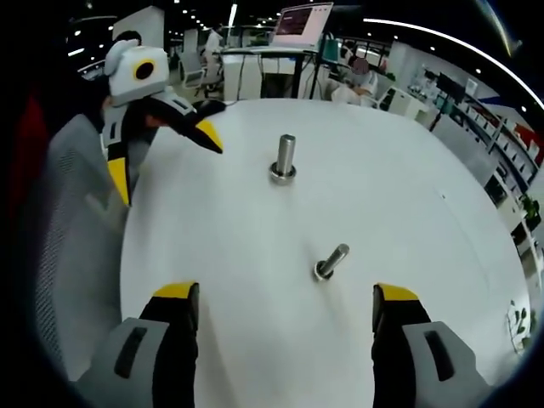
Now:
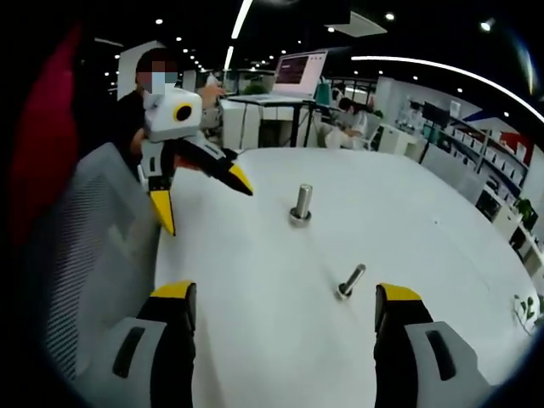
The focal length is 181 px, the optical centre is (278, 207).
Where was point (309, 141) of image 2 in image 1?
[314, 95]
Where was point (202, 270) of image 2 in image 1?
[166, 237]
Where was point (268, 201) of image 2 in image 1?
[247, 156]
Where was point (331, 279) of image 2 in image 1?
[311, 254]
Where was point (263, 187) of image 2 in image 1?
[244, 140]
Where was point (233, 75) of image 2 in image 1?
[237, 31]
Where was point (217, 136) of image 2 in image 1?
[219, 91]
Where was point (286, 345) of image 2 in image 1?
[244, 331]
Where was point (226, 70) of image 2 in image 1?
[230, 27]
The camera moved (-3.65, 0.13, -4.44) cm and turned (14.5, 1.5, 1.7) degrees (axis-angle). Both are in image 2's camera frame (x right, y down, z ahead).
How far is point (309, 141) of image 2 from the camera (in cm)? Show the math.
In image 1: (314, 95)
Lens distortion: too large to triangulate
Estimated depth ≈ 216.9 cm
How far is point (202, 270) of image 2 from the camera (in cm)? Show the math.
In image 1: (166, 237)
Lens distortion: too large to triangulate
Estimated depth ≈ 20.4 cm
